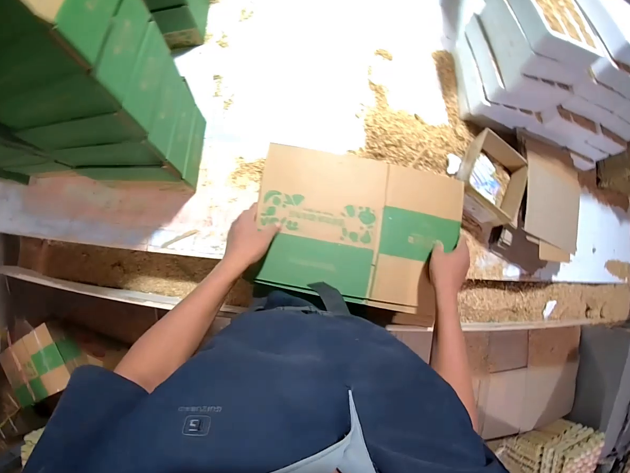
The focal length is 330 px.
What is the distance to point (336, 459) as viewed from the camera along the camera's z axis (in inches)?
6.54

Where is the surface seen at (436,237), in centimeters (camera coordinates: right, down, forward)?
(25.3, 0.1, 64.5)

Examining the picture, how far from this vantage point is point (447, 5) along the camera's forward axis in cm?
84.3

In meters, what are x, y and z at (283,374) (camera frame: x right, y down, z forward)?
(-0.022, 0.108, 0.239)

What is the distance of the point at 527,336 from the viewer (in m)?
1.329

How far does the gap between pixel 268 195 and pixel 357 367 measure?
0.436m

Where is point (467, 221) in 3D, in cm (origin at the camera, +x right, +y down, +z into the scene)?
(39.9, -3.7, 77.9)

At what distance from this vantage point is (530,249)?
70.1 cm

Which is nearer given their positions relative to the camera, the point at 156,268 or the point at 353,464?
the point at 353,464

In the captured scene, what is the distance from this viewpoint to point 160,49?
437 millimetres

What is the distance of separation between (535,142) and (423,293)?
0.522 metres

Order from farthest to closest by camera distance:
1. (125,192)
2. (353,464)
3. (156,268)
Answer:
(156,268) > (125,192) > (353,464)

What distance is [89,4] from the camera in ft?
0.765

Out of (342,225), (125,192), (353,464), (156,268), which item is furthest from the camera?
(156,268)

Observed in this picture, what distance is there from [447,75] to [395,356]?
79.8 cm

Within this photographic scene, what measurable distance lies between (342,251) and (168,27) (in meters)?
0.782

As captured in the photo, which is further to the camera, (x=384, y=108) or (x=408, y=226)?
(x=384, y=108)

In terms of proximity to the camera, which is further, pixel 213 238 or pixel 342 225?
pixel 213 238

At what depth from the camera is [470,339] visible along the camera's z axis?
1.308 m

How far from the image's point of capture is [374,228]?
0.637 m

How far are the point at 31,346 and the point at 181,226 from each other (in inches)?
35.55

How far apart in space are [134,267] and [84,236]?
0.184 metres

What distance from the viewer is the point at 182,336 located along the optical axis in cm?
39.3
